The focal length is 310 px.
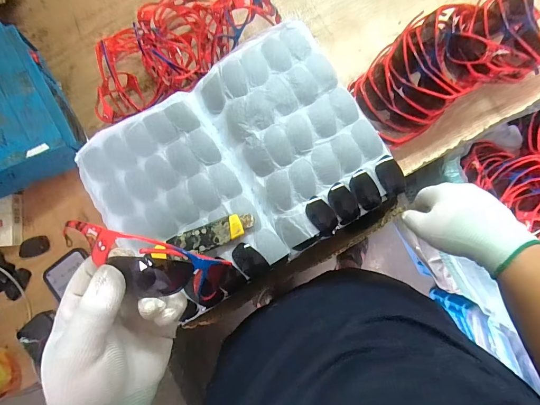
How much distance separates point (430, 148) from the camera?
0.535 meters

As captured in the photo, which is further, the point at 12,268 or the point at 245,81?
the point at 12,268

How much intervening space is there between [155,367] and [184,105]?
1.098ft

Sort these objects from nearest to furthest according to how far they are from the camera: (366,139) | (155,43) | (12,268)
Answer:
(366,139), (155,43), (12,268)

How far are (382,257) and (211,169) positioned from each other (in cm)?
103.3

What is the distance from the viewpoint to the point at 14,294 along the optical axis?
56.5cm

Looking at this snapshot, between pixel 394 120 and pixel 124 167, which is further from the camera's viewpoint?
pixel 394 120

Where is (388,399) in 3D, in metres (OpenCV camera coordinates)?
(0.078, 0.130, 0.207)

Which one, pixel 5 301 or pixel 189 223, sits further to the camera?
pixel 5 301

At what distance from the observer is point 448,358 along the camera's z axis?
0.234m

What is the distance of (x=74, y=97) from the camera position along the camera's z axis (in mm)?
570

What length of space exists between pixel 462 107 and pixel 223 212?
43.7 centimetres

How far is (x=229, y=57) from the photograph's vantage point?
0.447 meters

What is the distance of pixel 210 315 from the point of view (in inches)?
20.03

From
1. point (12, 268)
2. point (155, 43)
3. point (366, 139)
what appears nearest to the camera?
point (366, 139)

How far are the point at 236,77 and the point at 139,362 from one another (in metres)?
0.366

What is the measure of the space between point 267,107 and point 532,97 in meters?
0.462

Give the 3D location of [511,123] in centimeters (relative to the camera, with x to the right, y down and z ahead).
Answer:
(50.7, -16.6, 65.6)

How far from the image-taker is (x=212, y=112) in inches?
17.97

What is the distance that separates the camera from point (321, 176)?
436mm

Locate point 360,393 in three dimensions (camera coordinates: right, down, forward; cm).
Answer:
(6.2, 13.0, 21.3)

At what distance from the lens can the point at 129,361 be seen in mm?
218

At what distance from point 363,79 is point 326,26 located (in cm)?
14.1
